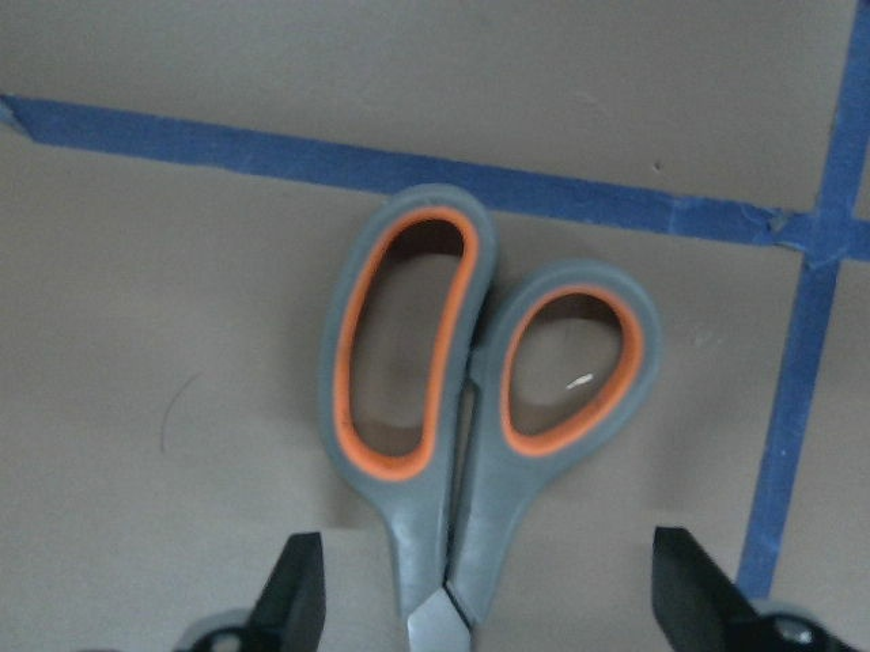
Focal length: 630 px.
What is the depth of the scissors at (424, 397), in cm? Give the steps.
True size: about 6.6 cm
Endpoints: (325, 328), (546, 481)
Apparent size = sqrt((546 - 325)^2 + (481 - 328)^2) = 269 px
Depth = focal length * true size / apparent size = 630 * 6.6 / 269 = 15.5 cm
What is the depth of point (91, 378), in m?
0.152
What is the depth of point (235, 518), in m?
0.159
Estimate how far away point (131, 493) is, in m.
0.157
